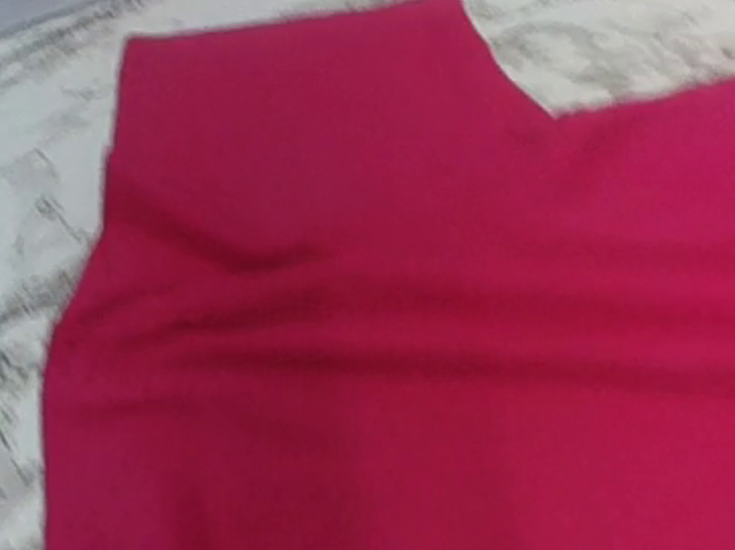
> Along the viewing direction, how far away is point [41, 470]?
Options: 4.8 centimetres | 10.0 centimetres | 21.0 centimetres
21.0 centimetres
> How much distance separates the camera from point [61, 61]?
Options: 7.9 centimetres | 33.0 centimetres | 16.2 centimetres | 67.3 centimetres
33.0 centimetres
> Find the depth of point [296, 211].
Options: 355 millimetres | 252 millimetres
252 millimetres
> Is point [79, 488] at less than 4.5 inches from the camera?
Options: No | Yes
No
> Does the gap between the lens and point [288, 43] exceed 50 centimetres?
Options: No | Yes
No
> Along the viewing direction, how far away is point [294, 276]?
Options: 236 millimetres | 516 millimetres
236 millimetres
